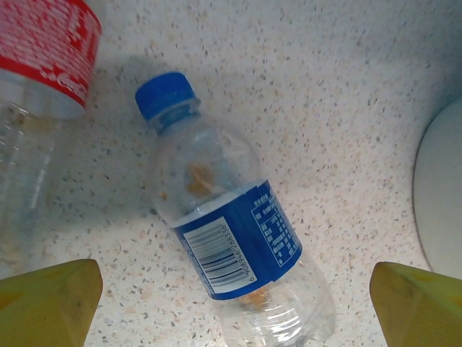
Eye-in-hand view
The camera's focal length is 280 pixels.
> If the blue-labelled bottle at (268, 290) shifted slightly left in the frame, would the horizontal distance between the blue-labelled bottle at (268, 290) and the blue cap at (167, 90) shrink?
yes
> Turn the picture a quarter turn clockwise: would the blue-labelled bottle at (268, 290) be below or above the blue cap at (167, 90)?
below
